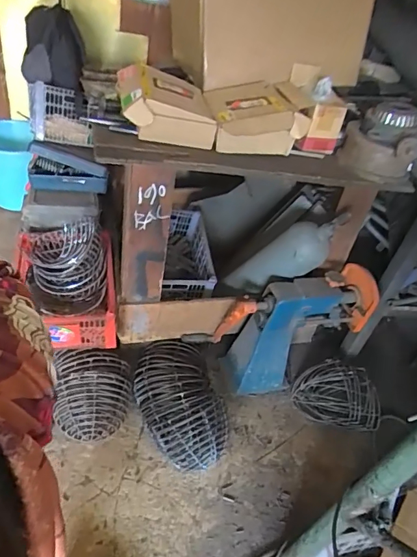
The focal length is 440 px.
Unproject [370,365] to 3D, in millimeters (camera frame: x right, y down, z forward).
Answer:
(695, 372, 1866)

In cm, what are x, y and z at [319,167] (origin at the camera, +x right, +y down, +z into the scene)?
(33.9, -33.7, 134.6)

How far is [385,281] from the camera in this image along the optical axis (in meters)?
1.420

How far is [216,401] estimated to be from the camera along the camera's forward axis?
1.473 meters

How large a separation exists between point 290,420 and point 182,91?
109.1 cm

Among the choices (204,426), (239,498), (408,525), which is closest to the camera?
(408,525)

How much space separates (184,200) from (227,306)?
88.8 cm

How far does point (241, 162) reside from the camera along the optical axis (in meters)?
1.291

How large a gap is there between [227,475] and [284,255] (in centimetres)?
70.0

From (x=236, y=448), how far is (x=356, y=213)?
828 millimetres

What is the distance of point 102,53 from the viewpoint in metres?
2.030

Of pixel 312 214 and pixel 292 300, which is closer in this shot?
pixel 292 300

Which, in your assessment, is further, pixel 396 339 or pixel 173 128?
pixel 396 339

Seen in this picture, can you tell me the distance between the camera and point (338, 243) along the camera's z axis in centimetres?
143.7

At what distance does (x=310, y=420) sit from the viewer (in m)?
1.486

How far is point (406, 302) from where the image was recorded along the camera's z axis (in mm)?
1476

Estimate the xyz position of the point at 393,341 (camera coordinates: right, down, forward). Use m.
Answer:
(0.759, 0.257, 1.790)

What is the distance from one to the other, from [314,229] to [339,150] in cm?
25.0

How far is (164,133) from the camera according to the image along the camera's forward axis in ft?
3.807

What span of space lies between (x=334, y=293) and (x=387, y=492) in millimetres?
688

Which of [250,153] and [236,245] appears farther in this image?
[236,245]

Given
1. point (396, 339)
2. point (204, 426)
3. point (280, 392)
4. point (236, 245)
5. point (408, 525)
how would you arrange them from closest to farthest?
1. point (408, 525)
2. point (204, 426)
3. point (280, 392)
4. point (396, 339)
5. point (236, 245)

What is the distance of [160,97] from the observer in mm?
1167
